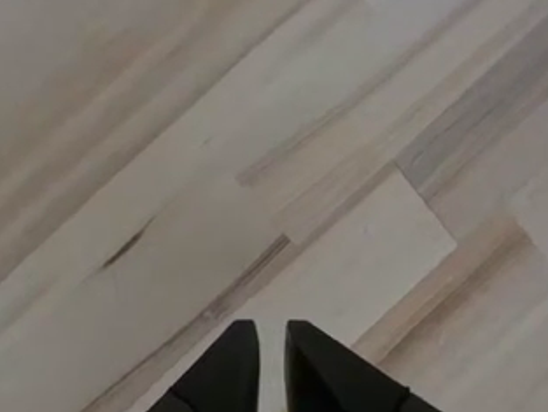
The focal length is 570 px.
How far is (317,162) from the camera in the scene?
220 mm

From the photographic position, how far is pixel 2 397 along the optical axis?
19.6cm

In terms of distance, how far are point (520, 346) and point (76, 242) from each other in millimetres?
188

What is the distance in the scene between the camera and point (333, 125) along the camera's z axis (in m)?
0.221

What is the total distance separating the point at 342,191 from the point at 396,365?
75 mm

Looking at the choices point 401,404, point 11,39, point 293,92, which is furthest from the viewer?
point 293,92

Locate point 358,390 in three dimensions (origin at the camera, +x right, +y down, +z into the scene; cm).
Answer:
(1.1, 2.5, 7.5)

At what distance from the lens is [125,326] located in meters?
0.206

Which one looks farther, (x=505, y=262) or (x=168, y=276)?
(x=505, y=262)

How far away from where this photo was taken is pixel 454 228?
9.25 inches

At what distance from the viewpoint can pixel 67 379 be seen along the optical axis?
0.201 m

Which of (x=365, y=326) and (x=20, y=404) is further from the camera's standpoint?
(x=365, y=326)

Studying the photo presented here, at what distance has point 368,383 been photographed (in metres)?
0.077

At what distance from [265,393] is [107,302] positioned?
7.2cm

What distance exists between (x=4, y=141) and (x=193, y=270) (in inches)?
3.21

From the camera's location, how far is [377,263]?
228 mm

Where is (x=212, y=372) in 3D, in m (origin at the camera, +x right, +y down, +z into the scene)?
(-0.009, 0.024, 0.078)

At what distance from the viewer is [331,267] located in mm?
224

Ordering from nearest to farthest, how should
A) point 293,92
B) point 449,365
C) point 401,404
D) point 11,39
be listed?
point 401,404 → point 11,39 → point 293,92 → point 449,365

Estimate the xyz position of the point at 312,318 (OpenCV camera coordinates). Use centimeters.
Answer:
(1.5, 4.4, 22.3)

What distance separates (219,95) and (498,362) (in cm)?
15.9

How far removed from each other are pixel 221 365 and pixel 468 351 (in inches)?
7.27
